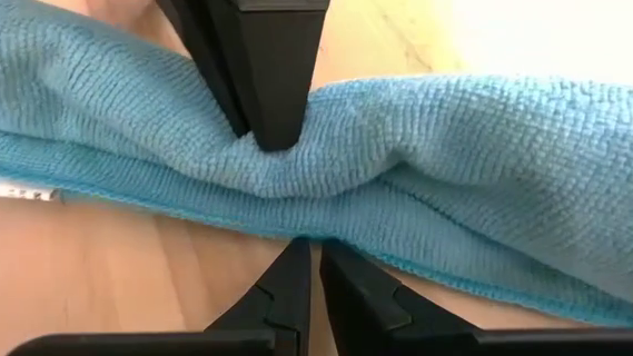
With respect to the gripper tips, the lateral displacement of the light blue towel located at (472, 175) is 3.6 centimeters to the right.
